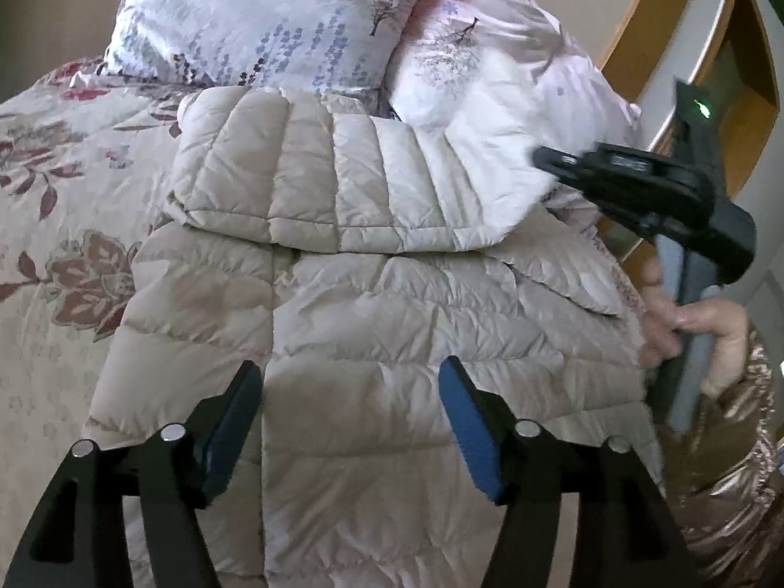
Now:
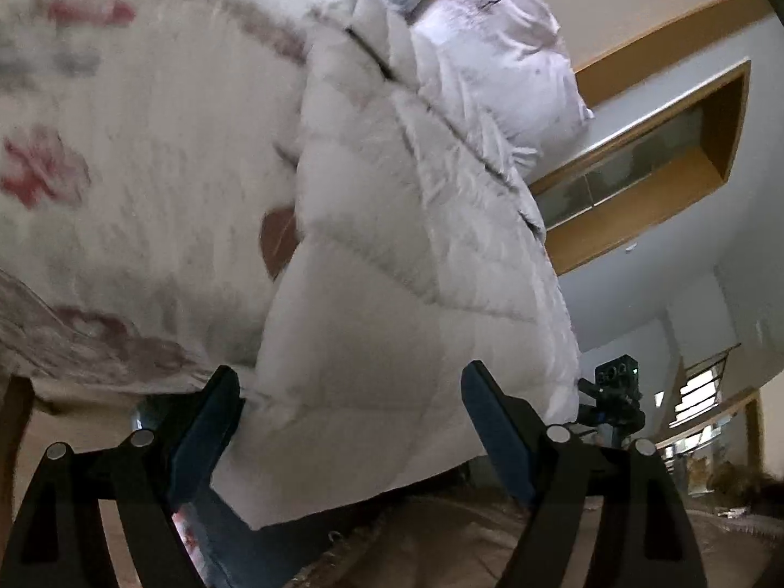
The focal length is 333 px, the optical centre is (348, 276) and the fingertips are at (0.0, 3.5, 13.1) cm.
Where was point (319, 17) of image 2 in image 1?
[161, 220]
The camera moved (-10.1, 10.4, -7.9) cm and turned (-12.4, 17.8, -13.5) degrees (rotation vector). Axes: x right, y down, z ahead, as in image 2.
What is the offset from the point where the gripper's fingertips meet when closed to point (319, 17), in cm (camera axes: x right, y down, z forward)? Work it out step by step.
In image 1: (161, 220)
Lens distortion: large, but it has little effect on this depth
Corrected for the turn = (161, 220) rotated by (12.4, -17.8, 13.5) degrees = (-1, 37)
Shift in x = -1 - 319 = -320 px
Pixels from centre = -1 - 348 = -349 px
Depth = (focal length * move right - pixels from centre * move ahead) / shift = (333 * (-10.1) - (-349) * (-7.9)) / (-320) = (-3363.3 - 2757.1) / (-320) = -6120.4 / (-320) = 19.1 cm
Right of the camera ~ -2.2 cm
Down from the camera ~ -19.3 cm
From the fingertips = (right, down, depth) - fingertips = (-2.2, -19.3, 19.1) - (0.0, 3.5, 13.1) = (-2.2, -22.8, 6.0) cm
Between the fingers? no
